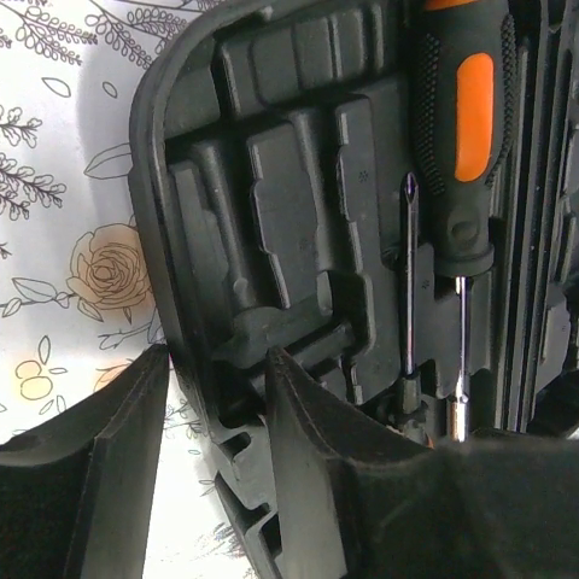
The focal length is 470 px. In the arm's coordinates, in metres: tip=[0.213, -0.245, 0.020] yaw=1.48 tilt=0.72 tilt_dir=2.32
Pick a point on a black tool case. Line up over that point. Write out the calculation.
Black tool case: pixel (269, 138)
Spot straight below the gripper: (214, 354)
Offset right in the image ~ 0.009 m
Offset up in the image ~ 0.065 m
Image right, in the arm's axes = (cos(yaw), sin(yaw)) = (cos(1.48), sin(1.48)) = (0.091, 0.996)
Image up, in the arm's axes = (-sin(yaw), cos(yaw)) = (-0.996, 0.091)
Move = offset right * image right + offset up * image up = 0.009 * (0.091, 0.996) + 0.065 * (-0.996, 0.091) = (-0.064, 0.015) m
Goal = tip + move = (0.213, -0.245) + (-0.064, 0.015) = (0.149, -0.230) m
Distance to move = sqrt((-0.064)**2 + 0.015**2) = 0.066 m
Lined up to begin with (within 0.02 m)? 0.066 >= 0.02, so no
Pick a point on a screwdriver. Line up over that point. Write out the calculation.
Screwdriver: pixel (466, 66)
Spot straight below the gripper: (214, 354)
Offset right in the image ~ 0.075 m
Offset up in the image ~ 0.085 m
Image right, in the arm's axes = (cos(yaw), sin(yaw)) = (cos(1.48), sin(1.48)) = (0.091, 0.996)
Image up, in the arm's axes = (-sin(yaw), cos(yaw)) = (-0.996, 0.091)
Move = offset right * image right + offset up * image up = 0.075 * (0.091, 0.996) + 0.085 * (-0.996, 0.091) = (-0.078, 0.082) m
Goal = tip + move = (0.213, -0.245) + (-0.078, 0.082) = (0.135, -0.163) m
Distance to move = sqrt((-0.078)**2 + 0.082**2) = 0.113 m
Lined up to begin with (within 0.02 m)? 0.113 >= 0.02, so no
